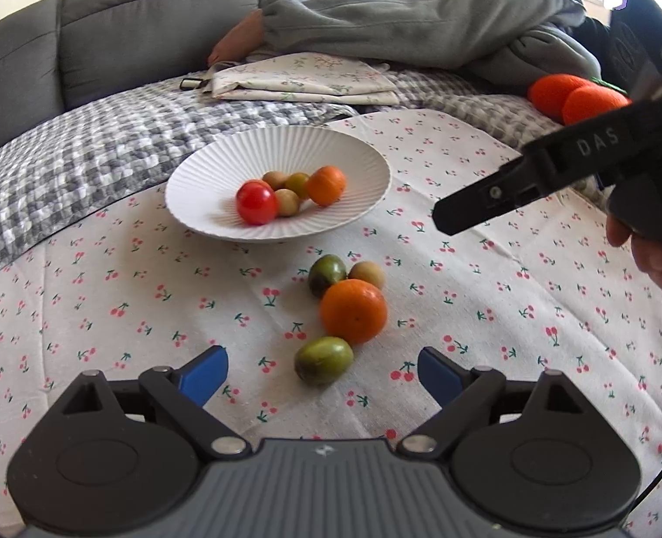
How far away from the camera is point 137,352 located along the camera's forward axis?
0.200 metres

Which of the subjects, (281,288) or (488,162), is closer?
(281,288)

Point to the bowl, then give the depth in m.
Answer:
[223,177], 0.324 m

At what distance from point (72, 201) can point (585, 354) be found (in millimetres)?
545

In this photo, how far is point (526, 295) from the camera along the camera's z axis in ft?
0.786

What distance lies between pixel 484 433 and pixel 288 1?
732 millimetres

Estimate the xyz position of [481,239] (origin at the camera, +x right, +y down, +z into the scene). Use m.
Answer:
(0.146, -0.028, 0.289)

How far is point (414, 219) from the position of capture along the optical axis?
31.0 centimetres

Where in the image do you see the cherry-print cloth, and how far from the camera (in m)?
(481,286), 0.247 m

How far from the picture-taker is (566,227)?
0.303 meters

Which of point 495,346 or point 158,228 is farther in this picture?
point 158,228

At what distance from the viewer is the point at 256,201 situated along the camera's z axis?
0.255m

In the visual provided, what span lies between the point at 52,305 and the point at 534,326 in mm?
425

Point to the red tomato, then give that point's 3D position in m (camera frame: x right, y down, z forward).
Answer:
(256,202), at (-0.060, -0.054, 0.255)

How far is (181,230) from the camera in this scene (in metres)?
0.290

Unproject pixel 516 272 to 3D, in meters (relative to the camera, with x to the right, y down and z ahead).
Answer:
(0.168, 0.003, 0.260)

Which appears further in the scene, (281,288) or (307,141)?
(307,141)

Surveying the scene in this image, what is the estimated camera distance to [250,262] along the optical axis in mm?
263

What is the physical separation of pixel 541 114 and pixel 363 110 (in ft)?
1.069

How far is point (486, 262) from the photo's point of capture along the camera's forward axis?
268 millimetres
